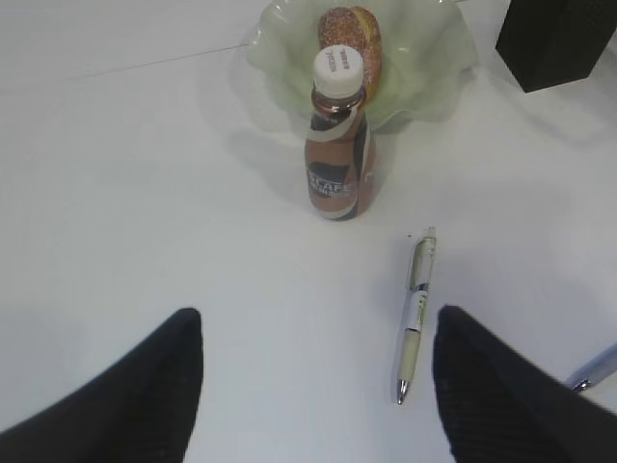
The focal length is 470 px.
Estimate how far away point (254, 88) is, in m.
0.511
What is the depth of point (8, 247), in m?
0.435
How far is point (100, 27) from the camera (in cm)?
57.7
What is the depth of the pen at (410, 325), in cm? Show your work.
Actual size ≈ 14.0 cm
Endpoints: (398, 403), (426, 233)
Size in pixels = √((426 − 398)² + (403 − 233)²) = 172 px
Distance from the camera = focal length × actual size / size in pixels = 470 × 14.0 / 172 = 38.3 cm
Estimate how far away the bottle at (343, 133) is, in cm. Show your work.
Actual size ≈ 4.5 cm
Endpoints: (308, 133), (370, 133)
Size in pixels = 370 − 308 = 62 px
Distance from the camera = focal length × actual size / size in pixels = 470 × 4.5 / 62 = 34.1 cm
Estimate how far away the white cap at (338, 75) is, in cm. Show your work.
Actual size ≈ 3.3 cm
Endpoints: (338, 45), (338, 98)
Size in pixels = 98 − 45 = 53 px
Distance from the camera = focal length × actual size / size in pixels = 470 × 3.3 / 53 = 29.3 cm
